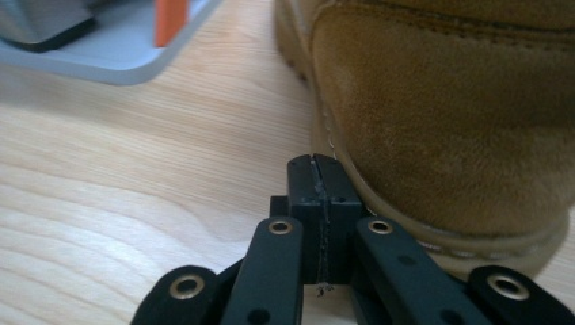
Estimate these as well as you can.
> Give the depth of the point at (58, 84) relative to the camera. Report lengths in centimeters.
19.7cm
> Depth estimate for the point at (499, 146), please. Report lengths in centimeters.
8.0cm
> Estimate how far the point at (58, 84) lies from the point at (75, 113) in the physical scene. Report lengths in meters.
0.035m
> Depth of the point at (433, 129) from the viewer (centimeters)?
8.5cm
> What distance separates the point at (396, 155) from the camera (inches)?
3.8in
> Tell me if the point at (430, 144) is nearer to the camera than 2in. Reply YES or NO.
NO
